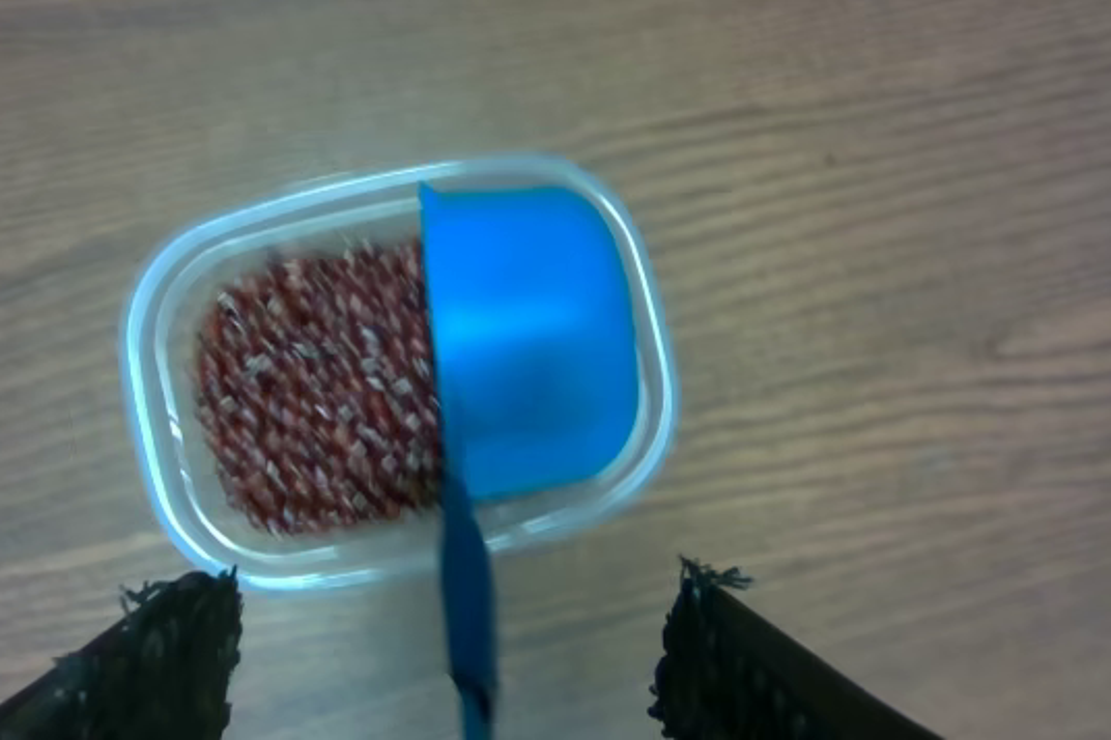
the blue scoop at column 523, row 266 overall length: 7.9 cm
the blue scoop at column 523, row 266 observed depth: 16.1 cm
